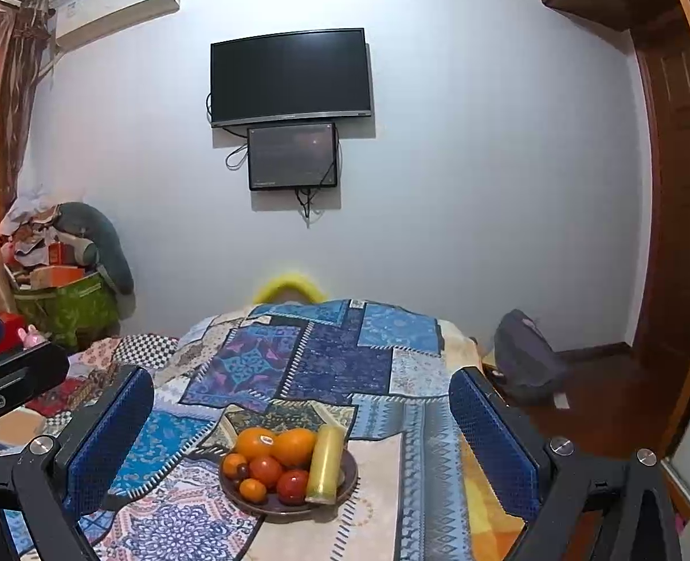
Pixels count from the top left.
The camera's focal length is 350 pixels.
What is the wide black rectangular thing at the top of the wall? It is a flat-screen television.
In this picture, how far from the camera is the surface at (x=491, y=75)? Depth: 1.41m.
how far away is the surface at (x=490, y=547) from the backpack @ (x=530, y=359) My estimate is 1.39m.
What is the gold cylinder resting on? A dark round plate
Distance from camera to the surface at (x=396, y=26) minus distance to the surface at (x=490, y=547): what is it? Just about 1.06m.
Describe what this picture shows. Two dark robot grippers reach in over a patchwork-covered bed holding a plate of fruit, in a room with screens mounted on a pale wall.
